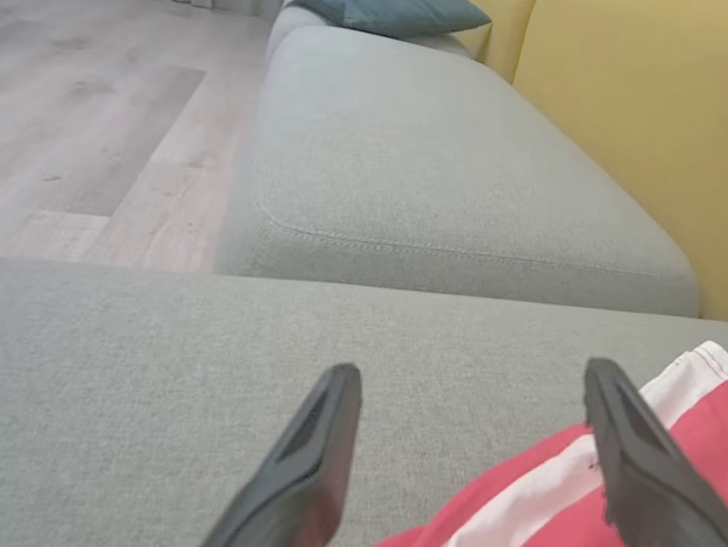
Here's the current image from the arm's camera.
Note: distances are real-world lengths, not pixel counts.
Calculate the distance from the spot at x=93, y=503 to the spot at x=432, y=82. Use a full sentence. Answer: The spot at x=93, y=503 and the spot at x=432, y=82 are 101cm apart.
For this image, is the camera closer to the spot at x=93, y=503 or not, when compared with the spot at x=117, y=246? Write 1 for yes and 0 for no. Answer: 1
Looking from the camera, how much further away is the spot at x=264, y=40 than the spot at x=658, y=193? Use a full sentence. Answer: Along the optical axis, the spot at x=264, y=40 is offset behind the spot at x=658, y=193 by 216cm.
Taking 190cm as the threshold, is the spot at x=432, y=82 beyond it from the camera? Write 1 for yes and 0 for no. Answer: 0
